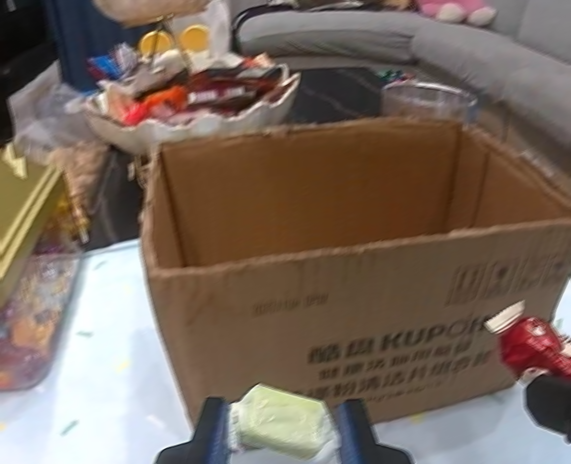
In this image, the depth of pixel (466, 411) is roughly 27.2cm.
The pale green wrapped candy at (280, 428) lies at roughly 10.9cm from the camera.
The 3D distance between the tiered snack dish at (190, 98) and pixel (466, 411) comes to 43.9cm.
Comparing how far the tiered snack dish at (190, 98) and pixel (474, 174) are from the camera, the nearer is pixel (474, 174).
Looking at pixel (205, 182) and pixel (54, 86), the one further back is pixel (54, 86).
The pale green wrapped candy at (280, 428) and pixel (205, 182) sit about 22.3cm from each other.
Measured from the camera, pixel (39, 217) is 33.6cm away.
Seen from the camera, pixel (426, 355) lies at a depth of 23.2cm.
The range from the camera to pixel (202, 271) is 17.2cm.
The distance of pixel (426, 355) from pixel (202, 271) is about 13.8cm.
